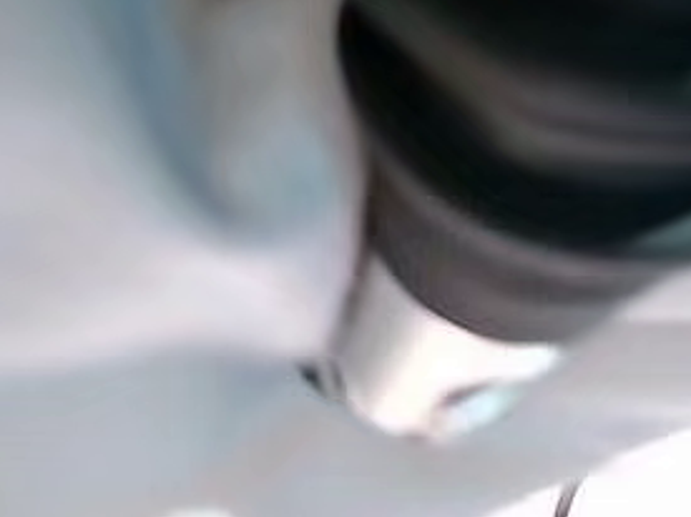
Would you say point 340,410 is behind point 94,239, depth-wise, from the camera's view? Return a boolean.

True

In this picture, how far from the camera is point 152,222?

Approximately 85 millimeters.

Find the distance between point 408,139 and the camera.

80 millimeters or so.

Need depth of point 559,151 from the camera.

I'd estimate 74 millimeters.

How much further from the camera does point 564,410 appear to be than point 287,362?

28 millimeters, approximately.

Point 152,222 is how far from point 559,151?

The distance is about 41 millimeters.

